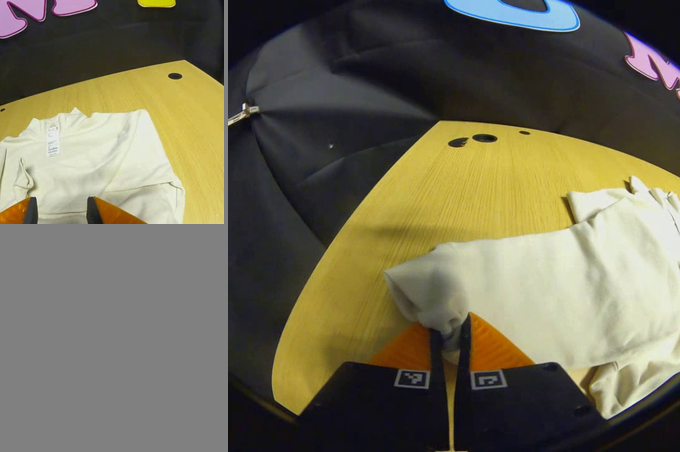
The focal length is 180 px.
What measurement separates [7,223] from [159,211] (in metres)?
0.238

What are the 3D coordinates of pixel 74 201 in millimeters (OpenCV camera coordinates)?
(-58, 184, 272)

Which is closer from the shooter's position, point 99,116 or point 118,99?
point 99,116

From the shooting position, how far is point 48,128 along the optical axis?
0.494m

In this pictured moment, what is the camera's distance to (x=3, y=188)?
0.314m

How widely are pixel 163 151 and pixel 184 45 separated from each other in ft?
2.053

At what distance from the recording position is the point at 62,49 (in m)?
0.584

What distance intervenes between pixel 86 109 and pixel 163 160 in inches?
12.63

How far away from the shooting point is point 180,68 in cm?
69.4

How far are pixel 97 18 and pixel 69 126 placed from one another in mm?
437

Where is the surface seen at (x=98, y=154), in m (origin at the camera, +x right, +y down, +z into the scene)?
(-0.026, 0.109, 0.381)

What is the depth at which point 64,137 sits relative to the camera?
458 mm

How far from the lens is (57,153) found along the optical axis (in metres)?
0.407

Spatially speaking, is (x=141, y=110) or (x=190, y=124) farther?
(x=141, y=110)

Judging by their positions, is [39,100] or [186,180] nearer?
[186,180]

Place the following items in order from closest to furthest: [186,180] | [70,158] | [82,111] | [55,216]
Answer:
1. [55,216]
2. [186,180]
3. [70,158]
4. [82,111]

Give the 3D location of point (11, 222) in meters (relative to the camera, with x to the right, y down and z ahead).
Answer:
(-0.064, 0.091, 0.083)

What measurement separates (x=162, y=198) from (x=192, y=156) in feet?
0.415

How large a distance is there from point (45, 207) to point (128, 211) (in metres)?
0.157

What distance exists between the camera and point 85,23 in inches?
21.10

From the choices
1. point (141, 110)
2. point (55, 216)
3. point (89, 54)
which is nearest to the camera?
point (55, 216)

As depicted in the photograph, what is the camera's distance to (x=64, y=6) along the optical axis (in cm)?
46.4

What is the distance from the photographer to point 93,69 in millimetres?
692
